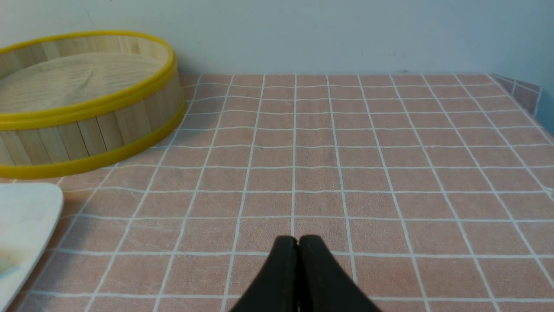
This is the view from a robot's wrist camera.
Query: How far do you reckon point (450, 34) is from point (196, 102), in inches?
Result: about 14.8 inches
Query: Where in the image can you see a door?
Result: no door in view
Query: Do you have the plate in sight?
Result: yes
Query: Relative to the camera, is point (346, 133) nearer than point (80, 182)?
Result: no
